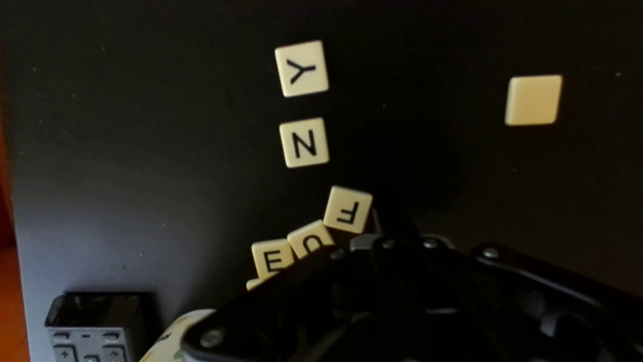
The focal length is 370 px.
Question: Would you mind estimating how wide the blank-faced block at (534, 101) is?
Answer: 2 centimetres

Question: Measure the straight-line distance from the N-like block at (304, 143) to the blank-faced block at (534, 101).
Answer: 10 centimetres

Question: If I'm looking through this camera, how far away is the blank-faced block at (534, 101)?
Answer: 15 centimetres

